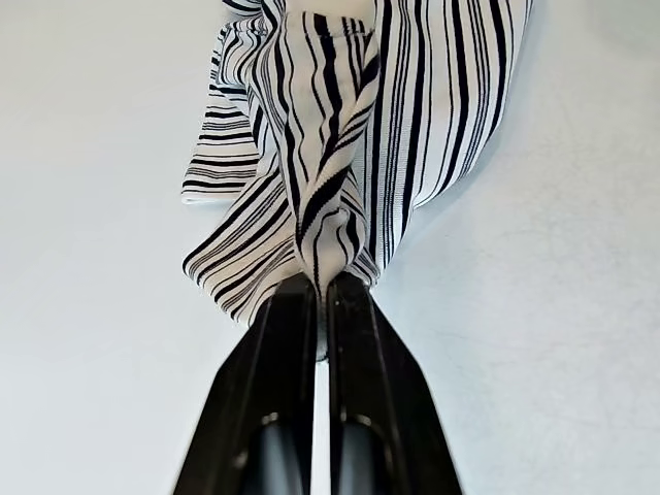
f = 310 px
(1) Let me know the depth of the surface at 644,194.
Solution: Roughly 12.6cm from the viewpoint.
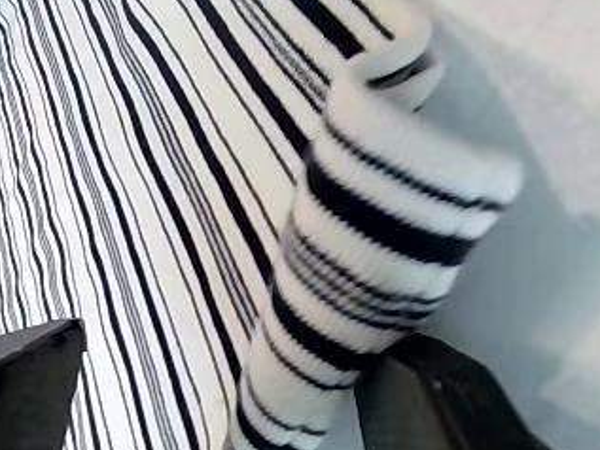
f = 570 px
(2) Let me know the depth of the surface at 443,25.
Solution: Roughly 10.6cm from the viewpoint.
